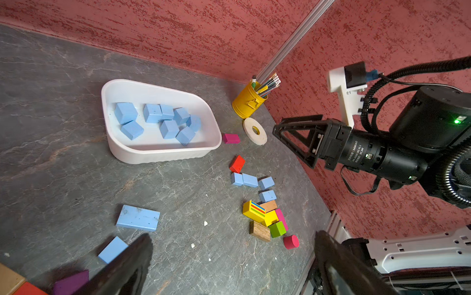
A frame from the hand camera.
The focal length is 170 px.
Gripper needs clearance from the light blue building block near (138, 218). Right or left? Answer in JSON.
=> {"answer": "right"}
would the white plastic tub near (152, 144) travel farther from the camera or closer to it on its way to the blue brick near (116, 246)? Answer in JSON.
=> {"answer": "closer"}
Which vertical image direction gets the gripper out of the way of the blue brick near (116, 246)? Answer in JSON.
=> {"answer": "up"}
